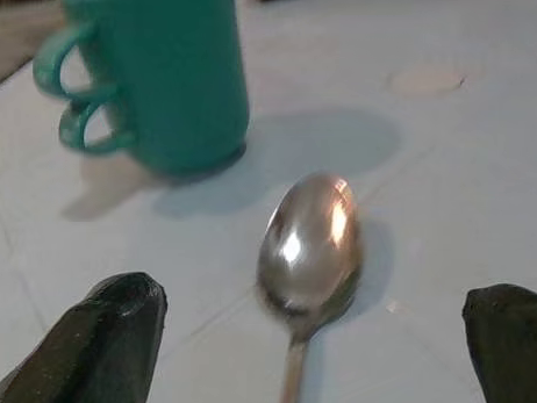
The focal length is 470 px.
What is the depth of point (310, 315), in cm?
16.2
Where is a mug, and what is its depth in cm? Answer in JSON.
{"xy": [163, 57], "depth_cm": 19.9}
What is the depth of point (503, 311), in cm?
8.8
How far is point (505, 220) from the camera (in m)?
0.196
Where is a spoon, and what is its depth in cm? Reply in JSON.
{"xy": [309, 260], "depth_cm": 16.9}
